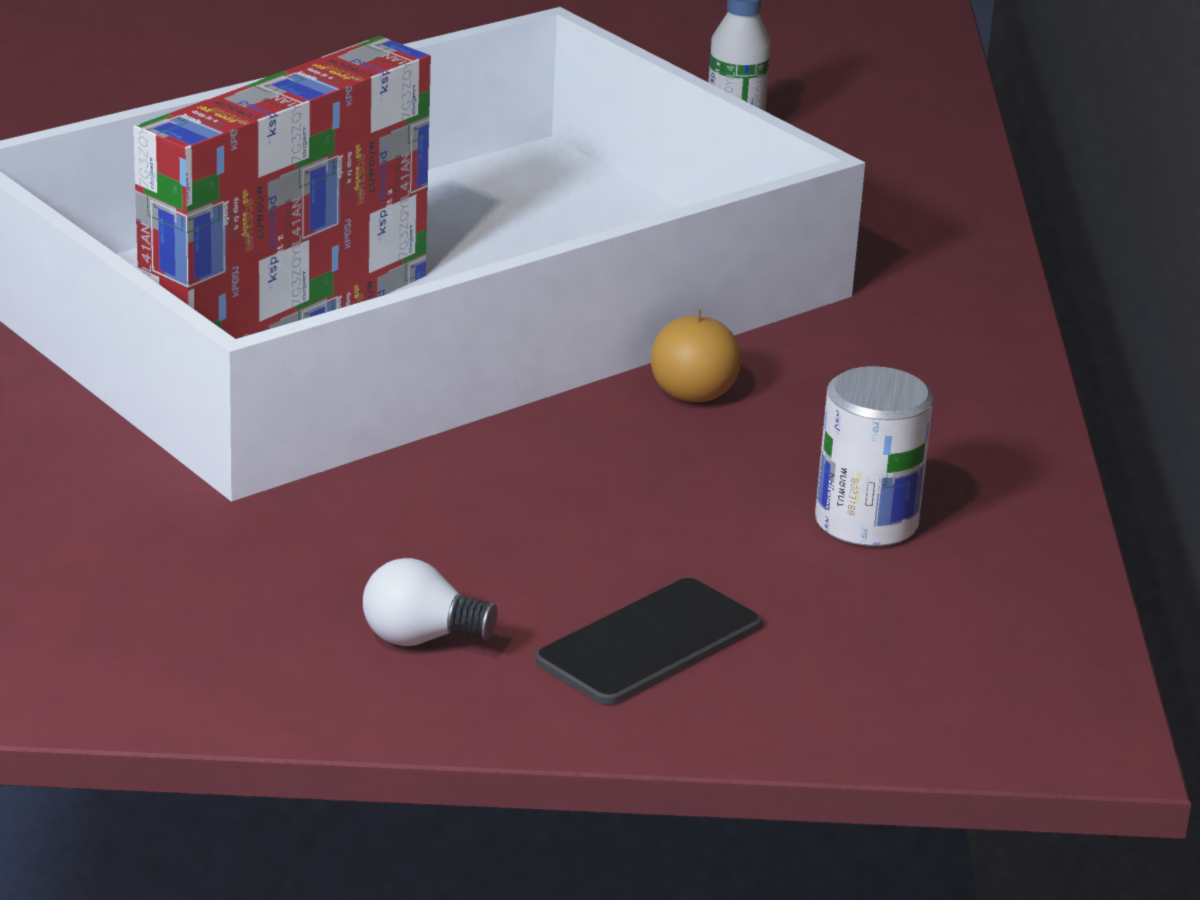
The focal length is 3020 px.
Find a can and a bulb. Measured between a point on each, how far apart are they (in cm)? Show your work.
Can: pixel (873, 456), depth ≈ 209.1 cm
Bulb: pixel (422, 605), depth ≈ 195.9 cm
Difference across the image ≈ 32.0 cm
Depth difference = 209.1 - 195.9 = 13.2 cm
Straight-line distance = sqrt(difference across the image^2 + depth difference^2) = sqrt(32.0^2 + 13.2^2) = 34.6 cm
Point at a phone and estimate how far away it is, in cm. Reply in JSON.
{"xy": [647, 640], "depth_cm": 199.7}
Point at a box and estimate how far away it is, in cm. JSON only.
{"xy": [290, 190], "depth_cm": 229.8}
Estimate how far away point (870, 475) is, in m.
2.098
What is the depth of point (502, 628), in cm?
201.6
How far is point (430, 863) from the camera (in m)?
3.304
